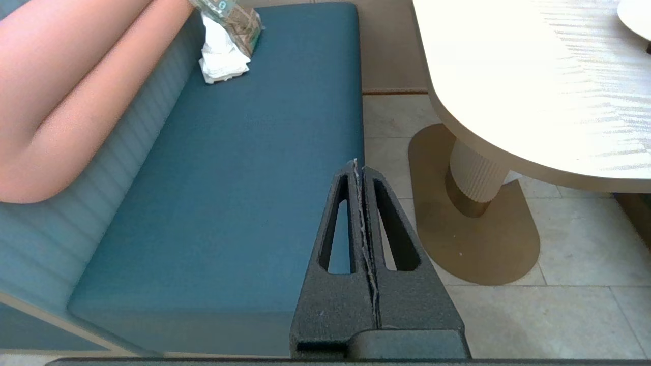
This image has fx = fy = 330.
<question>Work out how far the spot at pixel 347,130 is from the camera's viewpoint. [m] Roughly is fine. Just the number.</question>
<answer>0.73</answer>
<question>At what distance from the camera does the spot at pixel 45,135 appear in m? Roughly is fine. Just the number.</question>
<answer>0.48</answer>
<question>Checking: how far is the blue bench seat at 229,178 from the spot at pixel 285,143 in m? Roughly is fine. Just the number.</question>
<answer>0.14</answer>
